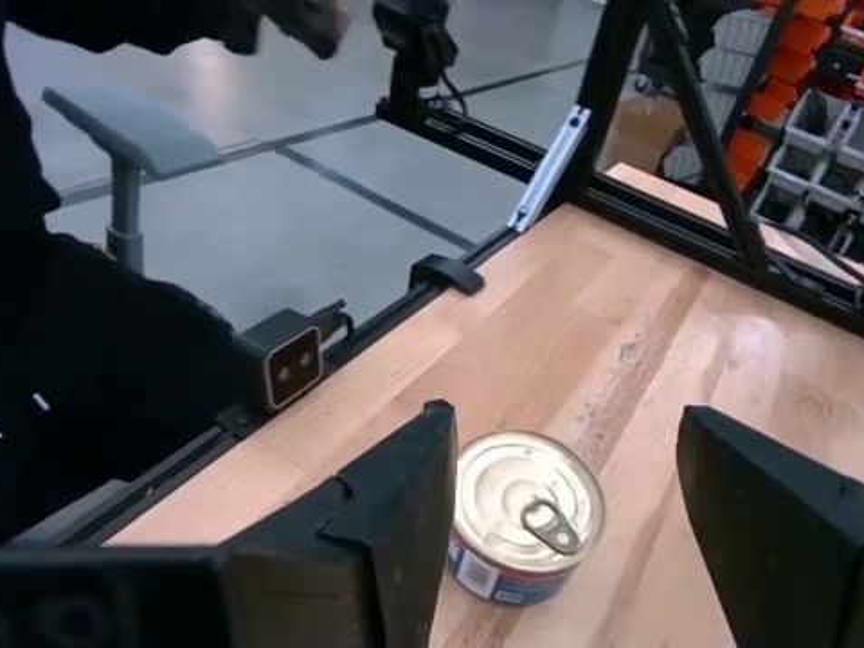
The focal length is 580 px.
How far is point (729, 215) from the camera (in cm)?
59.2
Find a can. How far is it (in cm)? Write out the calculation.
Location: (528, 506)
Edges: (519, 603), (536, 435)
Span in pixels = √((536 - 519)² + (603 - 435)²) = 169 px
True span ≈ 8.6 cm
Depth = focal length × true span / span in pixels = 580 × 8.6 / 169 = 29.5 cm
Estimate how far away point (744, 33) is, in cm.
230.2
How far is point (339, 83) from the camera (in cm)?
316.1
